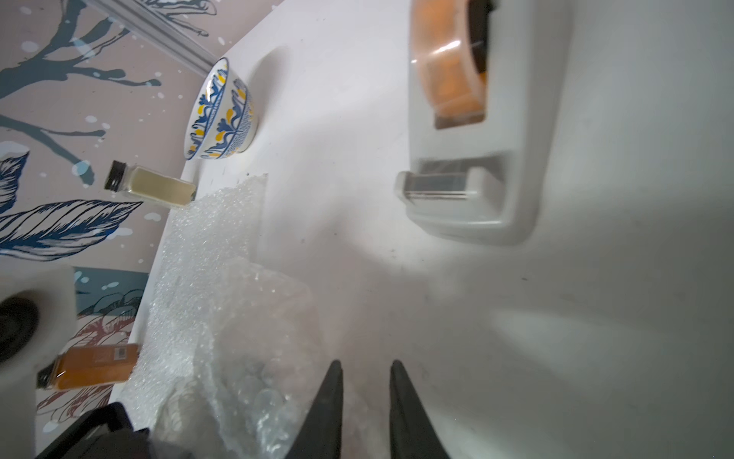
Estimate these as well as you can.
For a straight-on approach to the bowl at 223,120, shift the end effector 16 cm to the left and 6 cm up.
